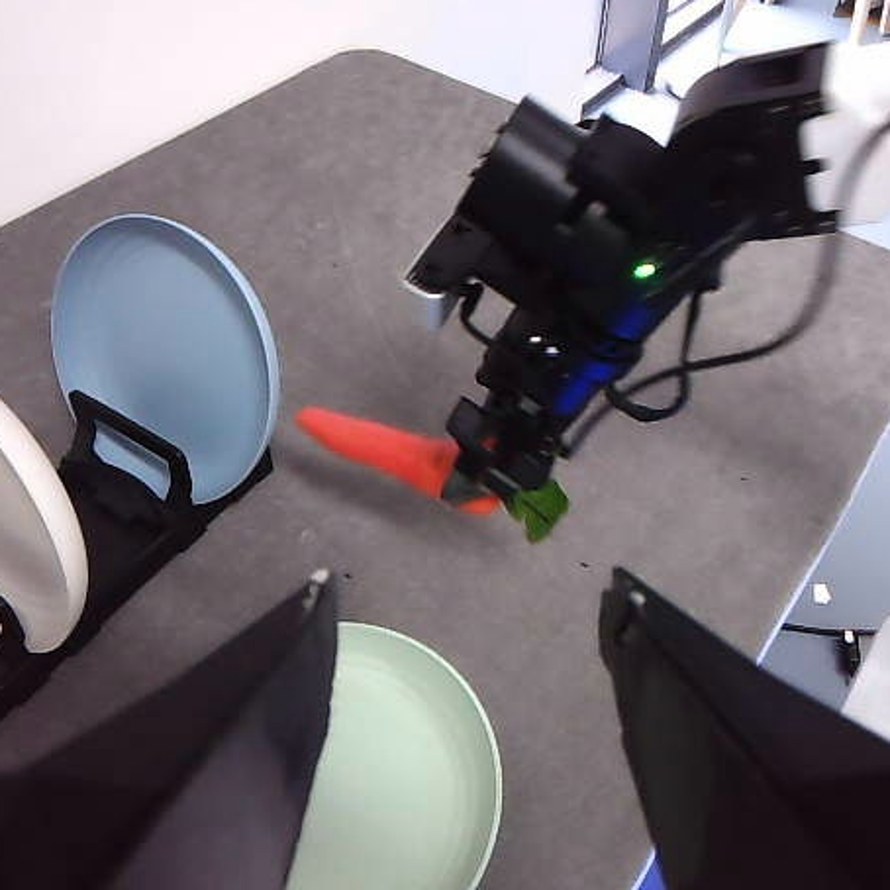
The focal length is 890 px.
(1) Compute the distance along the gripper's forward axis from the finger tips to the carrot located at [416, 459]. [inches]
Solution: Close to 15.8 inches.
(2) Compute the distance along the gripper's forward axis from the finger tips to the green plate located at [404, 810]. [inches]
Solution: Close to 11.0 inches.
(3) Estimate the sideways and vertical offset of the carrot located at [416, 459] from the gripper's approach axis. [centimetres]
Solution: To line the gripper up with the carrot located at [416, 459] in its own frame, it should move 3.6 centimetres left and 14.7 centimetres down.
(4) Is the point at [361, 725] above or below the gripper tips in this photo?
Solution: In the photo, the point at [361, 725] is below the gripper tips.
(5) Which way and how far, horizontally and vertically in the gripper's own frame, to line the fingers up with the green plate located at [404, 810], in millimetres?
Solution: It's 39 millimetres left and 311 millimetres down in the gripper's frame.
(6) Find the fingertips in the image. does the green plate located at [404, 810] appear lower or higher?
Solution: In the image, the green plate located at [404, 810] appears lower than the fingertips.
